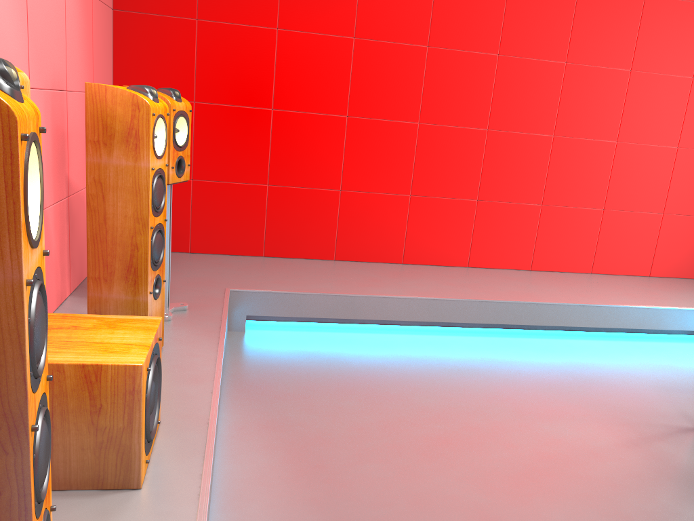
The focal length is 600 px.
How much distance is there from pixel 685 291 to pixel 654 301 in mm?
548

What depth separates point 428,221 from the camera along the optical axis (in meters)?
4.31

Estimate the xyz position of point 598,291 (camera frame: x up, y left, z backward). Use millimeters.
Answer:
(-211, -1719, -4115)

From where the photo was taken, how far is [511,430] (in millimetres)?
2621

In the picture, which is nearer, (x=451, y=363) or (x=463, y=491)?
(x=463, y=491)

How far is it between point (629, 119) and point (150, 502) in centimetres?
413

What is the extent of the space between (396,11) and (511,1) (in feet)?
2.59

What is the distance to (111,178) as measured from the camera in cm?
215

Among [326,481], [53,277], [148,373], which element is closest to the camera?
[148,373]

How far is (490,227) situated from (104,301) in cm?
293

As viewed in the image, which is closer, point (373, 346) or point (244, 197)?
point (373, 346)

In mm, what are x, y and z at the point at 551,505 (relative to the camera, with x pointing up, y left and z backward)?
(-863, -722, -2122)

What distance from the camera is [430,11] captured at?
3.95 metres

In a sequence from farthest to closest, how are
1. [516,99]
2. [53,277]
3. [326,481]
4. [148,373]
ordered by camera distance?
[516,99], [53,277], [326,481], [148,373]

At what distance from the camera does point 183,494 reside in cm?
160

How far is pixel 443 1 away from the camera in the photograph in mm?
3950

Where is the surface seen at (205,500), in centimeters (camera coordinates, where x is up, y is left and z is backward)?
(-63, 37, -158)

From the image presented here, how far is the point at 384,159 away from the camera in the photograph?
4148 millimetres

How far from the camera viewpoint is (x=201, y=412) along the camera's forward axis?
203cm

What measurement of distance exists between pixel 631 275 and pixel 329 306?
2.61 m

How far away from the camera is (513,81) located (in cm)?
415

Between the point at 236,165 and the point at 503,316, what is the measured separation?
198cm

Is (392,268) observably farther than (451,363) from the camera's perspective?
Yes
